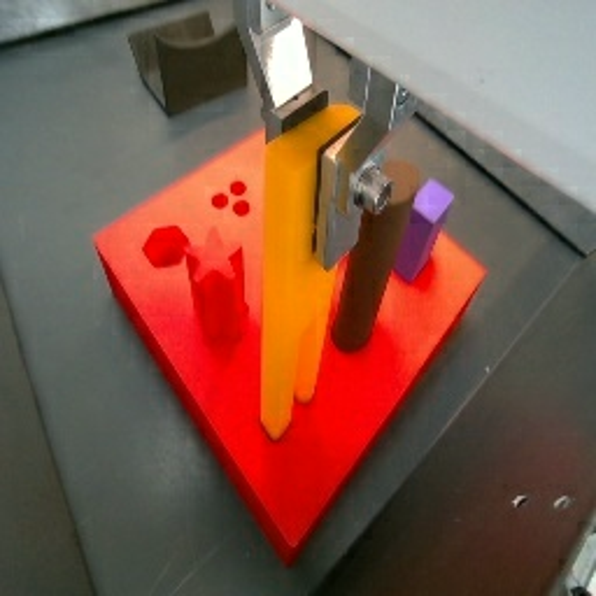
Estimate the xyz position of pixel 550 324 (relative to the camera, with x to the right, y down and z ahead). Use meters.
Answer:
(0.218, 0.015, 0.303)

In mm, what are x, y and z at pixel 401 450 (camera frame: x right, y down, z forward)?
(84, 86, 277)

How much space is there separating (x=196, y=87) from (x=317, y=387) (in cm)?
35.5

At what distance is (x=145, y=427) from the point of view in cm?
27.1

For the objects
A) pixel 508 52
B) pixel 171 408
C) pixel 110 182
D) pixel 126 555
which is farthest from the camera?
pixel 110 182

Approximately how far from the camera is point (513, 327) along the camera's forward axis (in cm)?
34.0

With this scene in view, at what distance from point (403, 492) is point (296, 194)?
0.199 m

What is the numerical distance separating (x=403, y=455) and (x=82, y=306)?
0.284 meters

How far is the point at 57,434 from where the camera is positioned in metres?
0.264

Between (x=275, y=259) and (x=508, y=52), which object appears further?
(x=275, y=259)

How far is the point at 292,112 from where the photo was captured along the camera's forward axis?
0.119m

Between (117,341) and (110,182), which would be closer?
(117,341)

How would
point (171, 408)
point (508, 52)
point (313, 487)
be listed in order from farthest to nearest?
point (171, 408) > point (313, 487) > point (508, 52)

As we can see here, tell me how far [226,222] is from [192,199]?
38 millimetres

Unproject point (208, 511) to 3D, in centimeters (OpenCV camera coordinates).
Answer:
(-5.6, 10.8, 24.8)

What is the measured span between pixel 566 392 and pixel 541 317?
162 millimetres

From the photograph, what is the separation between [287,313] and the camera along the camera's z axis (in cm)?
15.1

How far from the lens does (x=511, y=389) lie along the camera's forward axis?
0.257m

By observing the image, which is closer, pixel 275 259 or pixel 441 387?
pixel 275 259

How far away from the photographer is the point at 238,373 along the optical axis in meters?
0.242

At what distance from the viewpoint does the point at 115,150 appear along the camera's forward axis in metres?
0.418

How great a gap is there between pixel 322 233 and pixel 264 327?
50 millimetres

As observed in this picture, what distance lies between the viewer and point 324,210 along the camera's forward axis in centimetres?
12.0
